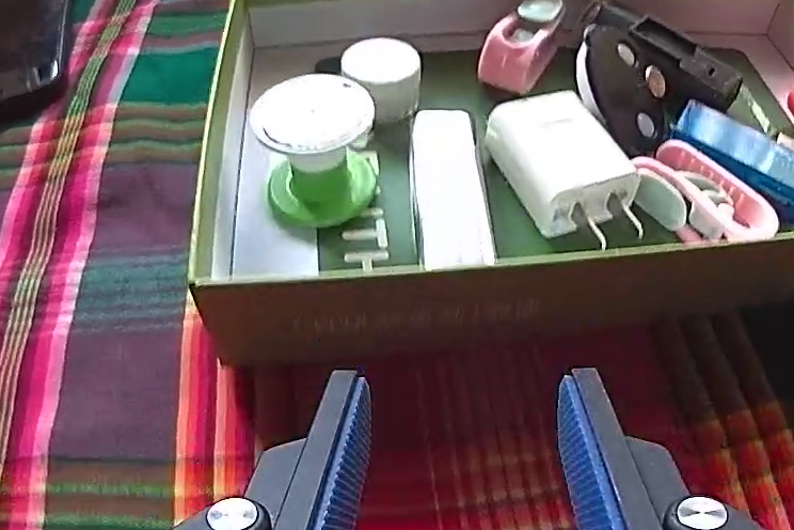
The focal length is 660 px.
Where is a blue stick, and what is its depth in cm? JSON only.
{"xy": [743, 157], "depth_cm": 20.4}
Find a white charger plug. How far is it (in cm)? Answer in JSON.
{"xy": [560, 160], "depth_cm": 18.9}
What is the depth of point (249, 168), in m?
0.207
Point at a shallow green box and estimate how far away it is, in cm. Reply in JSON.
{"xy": [460, 305], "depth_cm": 15.1}
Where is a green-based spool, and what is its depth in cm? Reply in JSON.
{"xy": [315, 157], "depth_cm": 17.7}
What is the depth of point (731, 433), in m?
0.159
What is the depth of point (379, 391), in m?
0.162
